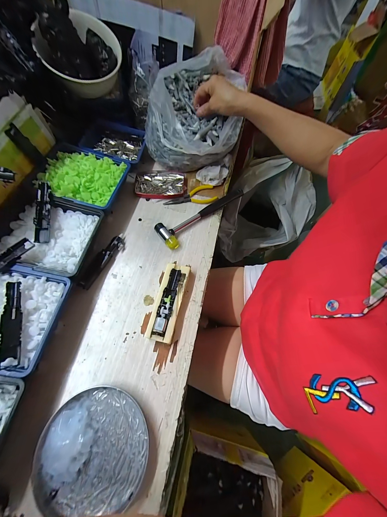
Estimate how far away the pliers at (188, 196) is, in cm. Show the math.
Opposite edges: (169, 200), (217, 199)
Actual span parallel to the image plane ~ 11.8 cm
Span in the image = sqrt((217 - 169)**2 + (200 - 199)**2) = 48 px
Focal length ~ 200 px
Depth = focal length * actual span / span in the image = 200 * 11.8 / 48 = 49.2 cm
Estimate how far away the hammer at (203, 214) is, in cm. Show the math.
Opposite edges: (155, 232), (243, 194)
Actual span parallel to the image plane ~ 21.9 cm
Span in the image = sqrt((243 - 155)**2 + (232 - 194)**2) = 96 px
Depth = focal length * actual span / span in the image = 200 * 21.9 / 96 = 45.6 cm
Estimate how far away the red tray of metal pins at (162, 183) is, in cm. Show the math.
Opposite edges: (134, 184), (185, 184)
Actual span parallel to the image plane ~ 12.7 cm
Span in the image = 185 - 134 = 51 px
Depth = focal length * actual span / span in the image = 200 * 12.7 / 51 = 49.8 cm
